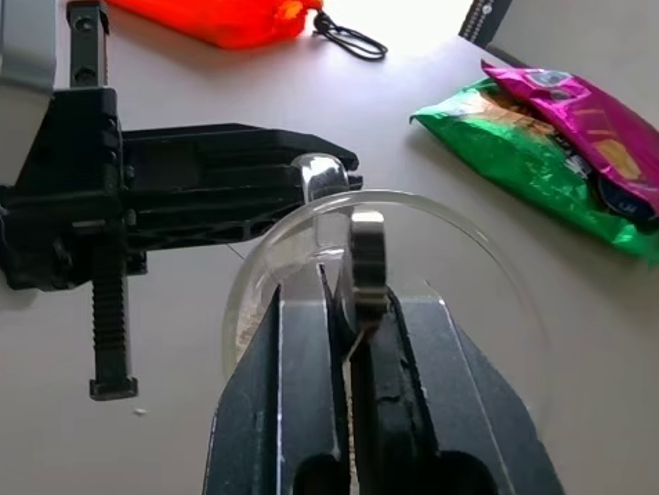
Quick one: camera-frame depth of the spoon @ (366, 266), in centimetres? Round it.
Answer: 7 centimetres
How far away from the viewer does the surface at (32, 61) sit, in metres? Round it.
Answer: 0.09 metres
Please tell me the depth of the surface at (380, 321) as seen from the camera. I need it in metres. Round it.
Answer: 0.08 metres
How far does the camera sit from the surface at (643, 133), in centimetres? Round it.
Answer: 45 centimetres
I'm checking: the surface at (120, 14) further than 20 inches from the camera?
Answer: No
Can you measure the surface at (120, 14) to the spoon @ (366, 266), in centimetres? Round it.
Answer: 43 centimetres
